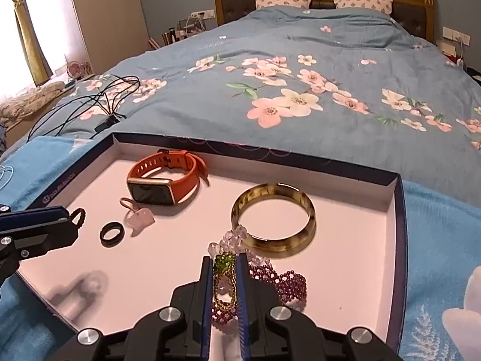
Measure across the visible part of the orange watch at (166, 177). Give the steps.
Real span ≈ 7.1 cm
Edges: (132, 196), (201, 158)
Span in the image = √((201 − 132)² + (196 − 158)²) = 79 px
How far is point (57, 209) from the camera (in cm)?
15.7
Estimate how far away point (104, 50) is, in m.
2.049
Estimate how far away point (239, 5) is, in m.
1.738
